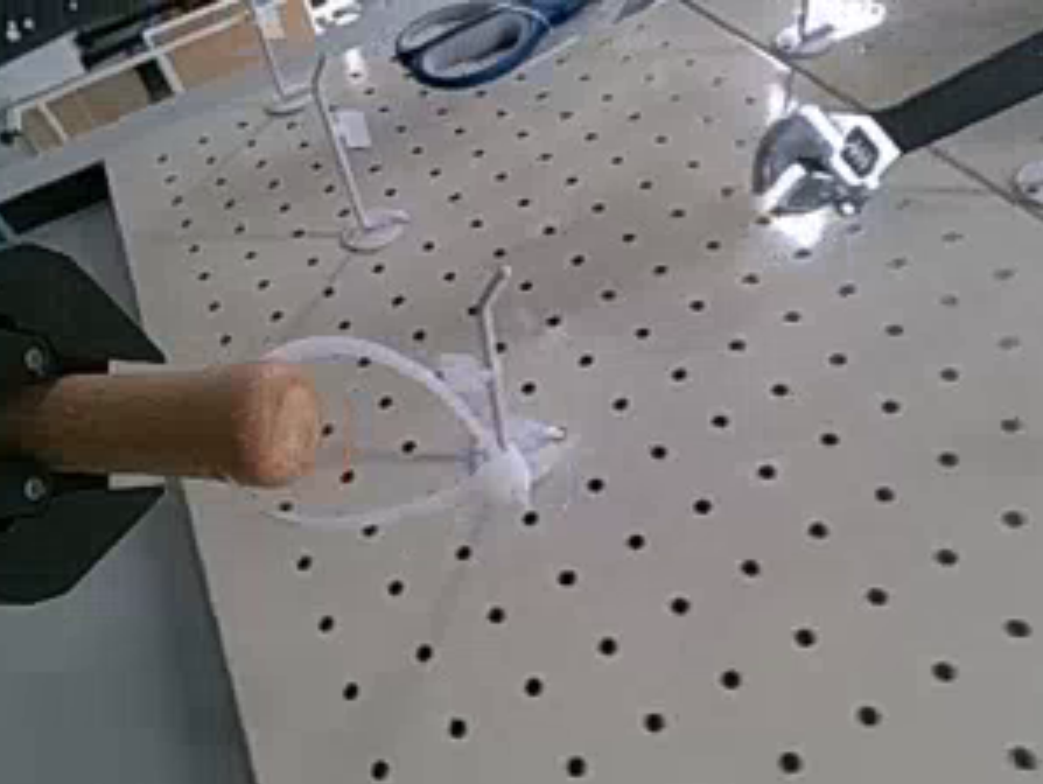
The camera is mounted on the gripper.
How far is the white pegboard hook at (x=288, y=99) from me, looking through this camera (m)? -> ~0.521m
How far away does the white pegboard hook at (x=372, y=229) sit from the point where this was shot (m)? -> ~0.415m
